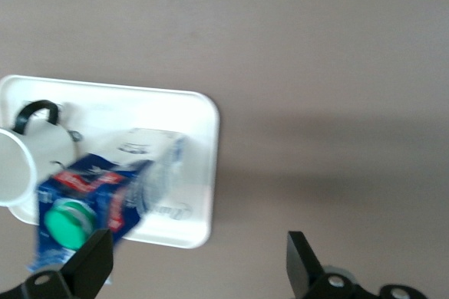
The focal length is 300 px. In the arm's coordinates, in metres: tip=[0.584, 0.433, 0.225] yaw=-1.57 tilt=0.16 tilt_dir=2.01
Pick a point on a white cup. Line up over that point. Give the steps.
White cup: at (16, 158)
Spot straight below the gripper: (237, 144)
Error right in the picture ~ -0.299 m
Error up in the picture ~ -0.018 m
Picture right, in the arm's axes = (cos(yaw), sin(yaw)) = (cos(-1.57), sin(-1.57)) = (0.001, -1.000)
Picture up, in the arm's axes = (-sin(yaw), cos(yaw)) = (1.000, 0.001)
Move = error right * picture right + error up * picture up = -0.299 * (0.001, -1.000) + (-0.018) * (1.000, 0.001) = (-0.018, 0.299) m
New position = tip + move = (0.584, 0.433) + (-0.018, 0.299) = (0.566, 0.732) m
Distance to move = sqrt((-0.018)**2 + 0.299**2) = 0.300 m
Lined up already (within 0.02 m)? 0.300 >= 0.02, so no
